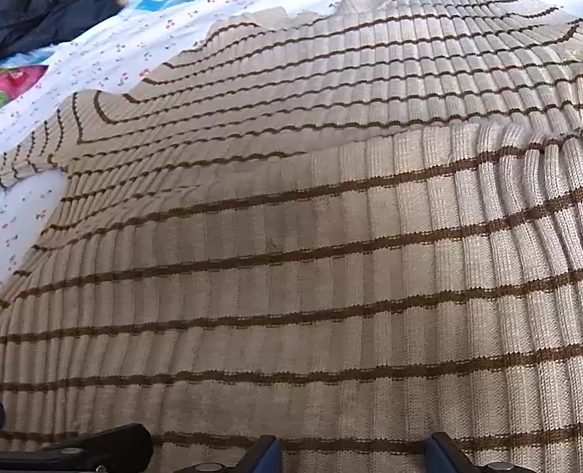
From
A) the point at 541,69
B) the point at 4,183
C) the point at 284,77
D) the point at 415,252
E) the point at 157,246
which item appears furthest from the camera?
the point at 4,183

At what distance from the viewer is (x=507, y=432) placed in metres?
0.139

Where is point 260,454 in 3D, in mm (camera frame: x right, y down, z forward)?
(-8, 51, 107)

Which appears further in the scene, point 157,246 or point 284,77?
point 284,77

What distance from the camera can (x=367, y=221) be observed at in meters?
0.202

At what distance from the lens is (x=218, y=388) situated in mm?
183

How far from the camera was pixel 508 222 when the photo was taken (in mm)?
175

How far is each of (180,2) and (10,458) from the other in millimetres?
801

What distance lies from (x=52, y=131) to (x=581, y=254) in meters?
0.493

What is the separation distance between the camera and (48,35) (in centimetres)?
83.0

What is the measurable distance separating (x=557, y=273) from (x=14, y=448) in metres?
0.261

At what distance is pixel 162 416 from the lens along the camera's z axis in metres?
0.182

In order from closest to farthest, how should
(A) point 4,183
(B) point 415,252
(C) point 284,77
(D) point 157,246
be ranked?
(B) point 415,252
(D) point 157,246
(C) point 284,77
(A) point 4,183

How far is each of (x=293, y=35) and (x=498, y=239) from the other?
11.56 inches

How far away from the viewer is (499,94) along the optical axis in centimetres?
26.7

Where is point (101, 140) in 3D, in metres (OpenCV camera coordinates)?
(-0.168, -0.090, 0.406)

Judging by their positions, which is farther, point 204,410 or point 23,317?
point 23,317

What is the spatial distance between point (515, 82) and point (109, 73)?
456 millimetres

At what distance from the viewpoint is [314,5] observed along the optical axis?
48.8cm

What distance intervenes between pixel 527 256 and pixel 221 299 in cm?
12.8

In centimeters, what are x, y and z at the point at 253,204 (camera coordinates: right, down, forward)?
(-1.7, -1.5, 21.9)

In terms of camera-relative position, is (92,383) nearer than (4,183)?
Yes

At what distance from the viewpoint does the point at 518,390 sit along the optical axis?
0.145 metres
